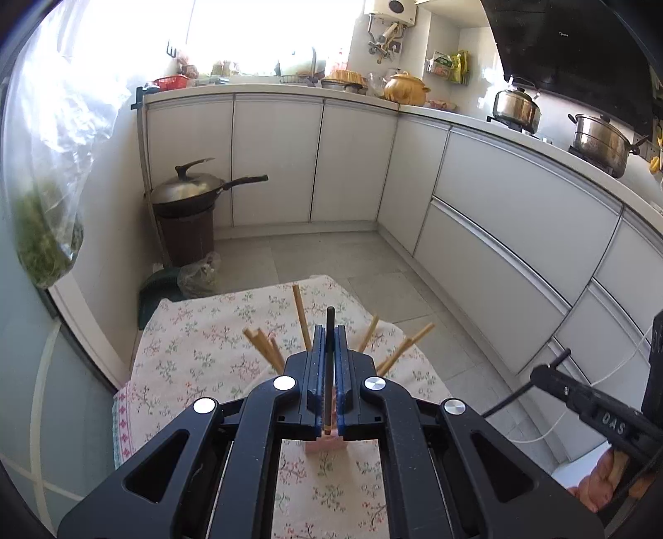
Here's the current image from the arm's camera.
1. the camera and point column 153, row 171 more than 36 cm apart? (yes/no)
yes
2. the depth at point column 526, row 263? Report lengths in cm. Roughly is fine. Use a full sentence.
Point column 526, row 263 has a depth from the camera of 62 cm.
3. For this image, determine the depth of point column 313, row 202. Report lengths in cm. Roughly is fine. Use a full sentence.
The depth of point column 313, row 202 is 128 cm.
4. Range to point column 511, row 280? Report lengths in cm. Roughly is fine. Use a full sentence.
In this image, the depth of point column 511, row 280 is roughly 68 cm.
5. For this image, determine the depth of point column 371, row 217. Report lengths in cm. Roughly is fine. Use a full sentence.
Measured from the camera, point column 371, row 217 is 145 cm away.
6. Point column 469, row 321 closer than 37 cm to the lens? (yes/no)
no
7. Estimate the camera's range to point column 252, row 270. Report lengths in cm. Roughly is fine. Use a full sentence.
Point column 252, row 270 lies at roughly 109 cm from the camera.
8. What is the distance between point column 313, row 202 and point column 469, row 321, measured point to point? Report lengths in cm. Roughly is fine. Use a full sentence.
Point column 313, row 202 and point column 469, row 321 are 93 cm apart.
